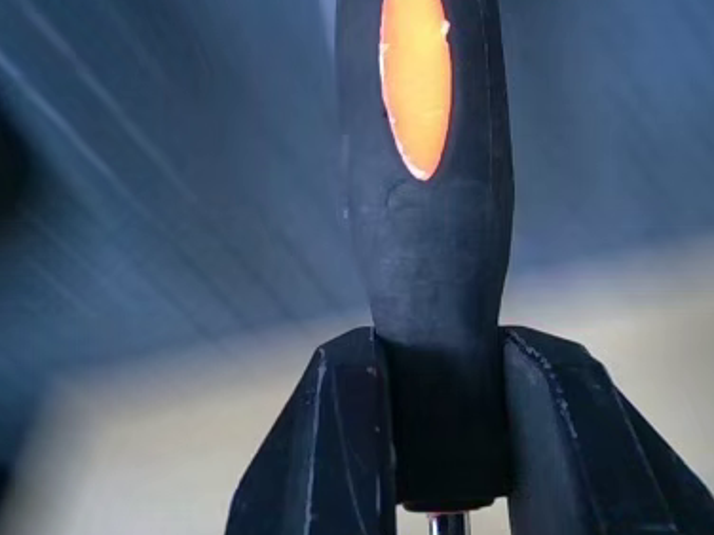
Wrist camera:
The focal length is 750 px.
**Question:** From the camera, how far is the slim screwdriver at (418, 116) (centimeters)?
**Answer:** 9.7cm

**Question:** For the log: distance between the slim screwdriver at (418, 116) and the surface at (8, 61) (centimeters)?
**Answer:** 25.7cm

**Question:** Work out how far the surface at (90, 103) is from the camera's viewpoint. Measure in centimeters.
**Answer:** 30.8cm

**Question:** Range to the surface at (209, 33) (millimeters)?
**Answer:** 276mm

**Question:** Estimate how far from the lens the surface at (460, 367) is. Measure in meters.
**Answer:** 0.093m

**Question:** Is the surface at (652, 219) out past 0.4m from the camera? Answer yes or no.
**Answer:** No

